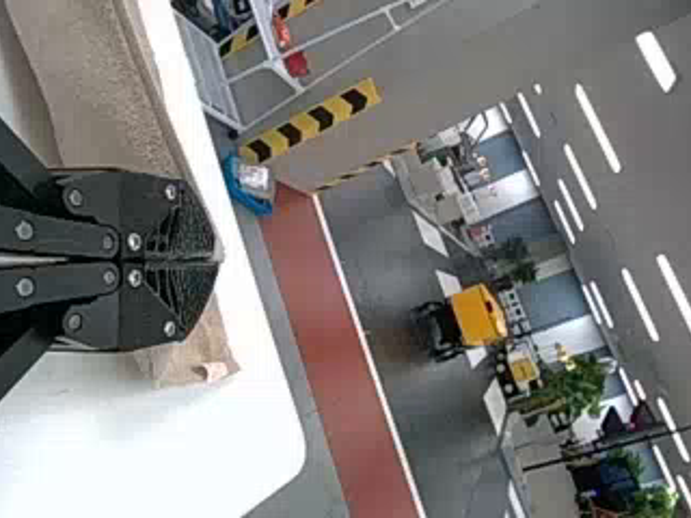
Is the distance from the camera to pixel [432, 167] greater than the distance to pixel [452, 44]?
yep

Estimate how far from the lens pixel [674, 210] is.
4.44 m

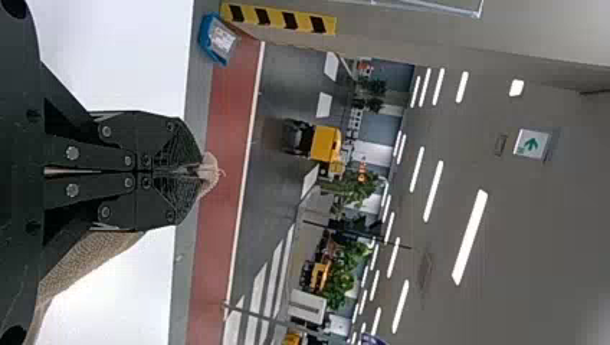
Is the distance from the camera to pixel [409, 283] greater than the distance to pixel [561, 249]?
yep

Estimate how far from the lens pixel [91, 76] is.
0.40 m

